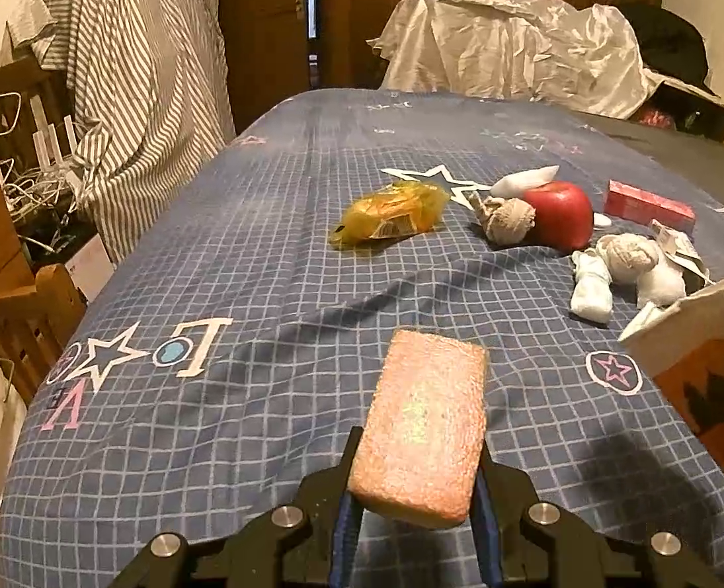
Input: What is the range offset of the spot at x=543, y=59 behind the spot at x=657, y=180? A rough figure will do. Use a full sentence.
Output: Subtracting the depth of the spot at x=657, y=180 from that of the spot at x=543, y=59 gives 72 cm.
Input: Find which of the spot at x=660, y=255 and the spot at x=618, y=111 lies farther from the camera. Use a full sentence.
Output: Of the spot at x=660, y=255 and the spot at x=618, y=111, the one sitting further away is the spot at x=618, y=111.
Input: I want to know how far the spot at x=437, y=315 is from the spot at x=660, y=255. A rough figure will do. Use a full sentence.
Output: The distance from the spot at x=437, y=315 to the spot at x=660, y=255 is 23 cm.
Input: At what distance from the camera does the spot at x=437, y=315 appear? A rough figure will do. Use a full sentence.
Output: The distance from the camera to the spot at x=437, y=315 is 27 cm.
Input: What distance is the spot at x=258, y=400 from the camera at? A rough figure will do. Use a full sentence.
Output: The spot at x=258, y=400 appears at a camera distance of 20 cm.
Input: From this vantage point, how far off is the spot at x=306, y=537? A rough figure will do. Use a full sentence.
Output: Seen from the camera, the spot at x=306, y=537 lies at a depth of 7 cm.
